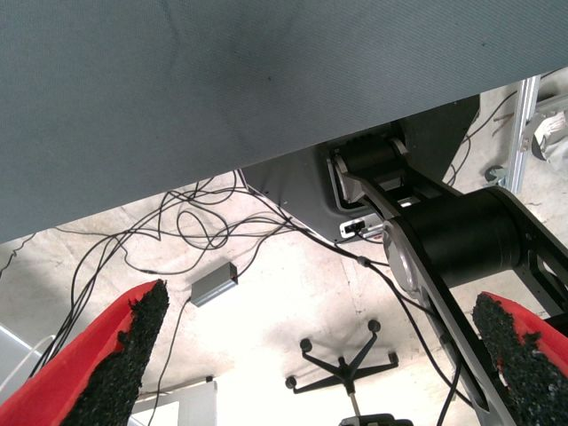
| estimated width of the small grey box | 0.3 feet |
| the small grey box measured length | 0.8 feet |
